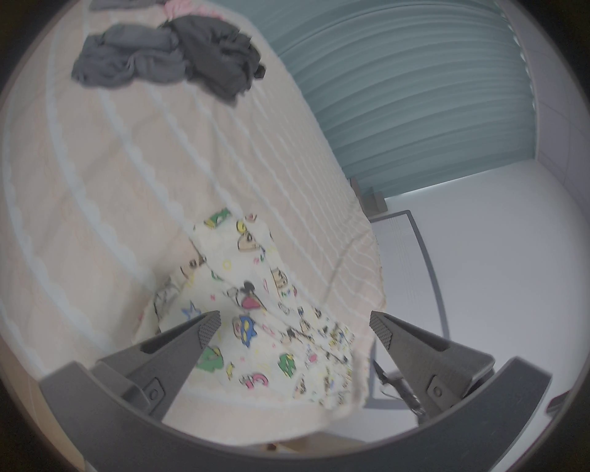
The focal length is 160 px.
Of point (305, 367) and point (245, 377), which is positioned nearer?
point (245, 377)

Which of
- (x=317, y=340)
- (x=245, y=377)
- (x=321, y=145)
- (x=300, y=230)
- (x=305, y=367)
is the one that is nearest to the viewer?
(x=245, y=377)

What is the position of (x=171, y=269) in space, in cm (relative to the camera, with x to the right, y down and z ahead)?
(-13.4, 3.7, 14.6)

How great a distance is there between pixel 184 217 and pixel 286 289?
189 mm

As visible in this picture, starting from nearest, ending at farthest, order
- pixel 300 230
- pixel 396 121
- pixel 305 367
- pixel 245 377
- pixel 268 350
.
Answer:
pixel 245 377
pixel 268 350
pixel 305 367
pixel 300 230
pixel 396 121

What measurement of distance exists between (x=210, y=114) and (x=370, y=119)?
1.417 m

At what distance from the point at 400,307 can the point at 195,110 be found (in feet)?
4.091

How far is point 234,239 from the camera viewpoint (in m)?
0.210

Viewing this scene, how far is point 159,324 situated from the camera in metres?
0.100

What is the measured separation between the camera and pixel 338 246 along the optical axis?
24.03 inches

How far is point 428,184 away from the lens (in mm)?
1369

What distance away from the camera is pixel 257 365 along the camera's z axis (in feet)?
0.603

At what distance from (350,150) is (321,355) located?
158.1 cm

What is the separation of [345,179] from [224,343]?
4.100ft

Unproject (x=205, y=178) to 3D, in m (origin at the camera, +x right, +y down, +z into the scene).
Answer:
(-0.128, -0.083, 0.203)

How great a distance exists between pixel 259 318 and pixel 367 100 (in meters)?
1.583

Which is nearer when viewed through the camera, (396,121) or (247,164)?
(247,164)

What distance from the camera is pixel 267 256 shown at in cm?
24.1

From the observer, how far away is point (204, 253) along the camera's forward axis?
0.181 m

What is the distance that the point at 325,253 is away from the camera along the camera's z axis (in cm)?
49.6

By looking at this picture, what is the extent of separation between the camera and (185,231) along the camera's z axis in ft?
0.554

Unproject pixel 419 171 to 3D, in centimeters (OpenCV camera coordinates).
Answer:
(128.7, -65.9, 130.5)

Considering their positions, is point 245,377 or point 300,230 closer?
point 245,377
